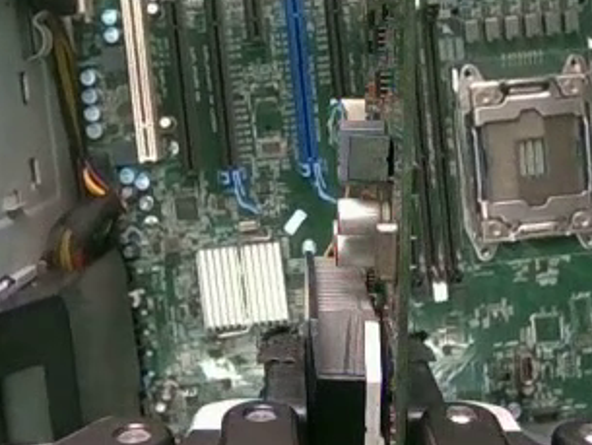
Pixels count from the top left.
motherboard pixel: 536,302
